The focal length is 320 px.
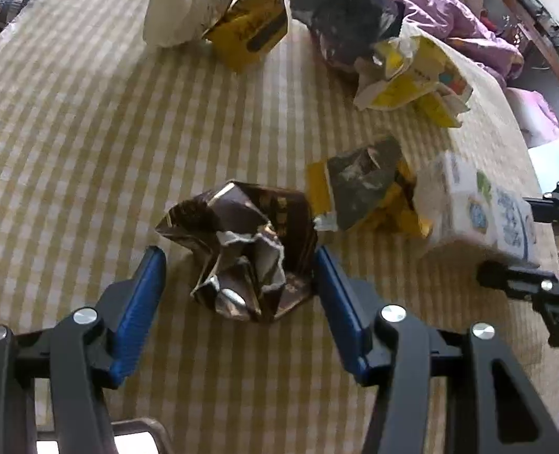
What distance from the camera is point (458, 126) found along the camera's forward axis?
8.52 inches

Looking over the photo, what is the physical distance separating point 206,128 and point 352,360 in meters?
0.125

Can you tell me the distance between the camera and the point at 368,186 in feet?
0.448

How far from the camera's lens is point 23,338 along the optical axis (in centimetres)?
6.4

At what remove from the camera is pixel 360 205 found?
0.134 metres

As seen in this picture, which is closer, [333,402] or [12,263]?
[12,263]

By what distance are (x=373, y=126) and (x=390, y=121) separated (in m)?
0.020

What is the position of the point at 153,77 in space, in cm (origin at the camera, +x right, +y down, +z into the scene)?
(-6.7, -7.9, 15.1)

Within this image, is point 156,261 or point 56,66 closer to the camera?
point 156,261

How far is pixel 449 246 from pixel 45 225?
7.38 inches

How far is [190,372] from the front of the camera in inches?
4.46

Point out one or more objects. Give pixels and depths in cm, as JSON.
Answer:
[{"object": "checked tablecloth", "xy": [44, 136], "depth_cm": 11.7}, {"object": "flattened yellow-and-white carton", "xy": [411, 78], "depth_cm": 19.8}, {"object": "yellow packet", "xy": [251, 25], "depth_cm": 15.6}, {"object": "crumpled brown wrapper", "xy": [244, 240], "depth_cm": 10.5}, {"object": "dark crumpled bag", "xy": [343, 10], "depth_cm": 16.1}, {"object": "white torn carton", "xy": [186, 4], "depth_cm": 13.6}]

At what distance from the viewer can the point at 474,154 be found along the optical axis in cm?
24.4

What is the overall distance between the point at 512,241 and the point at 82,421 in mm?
214

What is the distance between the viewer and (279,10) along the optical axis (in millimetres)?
159

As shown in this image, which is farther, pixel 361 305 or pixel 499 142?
pixel 499 142

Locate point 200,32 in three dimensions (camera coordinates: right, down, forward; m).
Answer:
(-0.043, -0.107, 0.152)

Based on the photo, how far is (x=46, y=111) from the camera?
12.0 cm
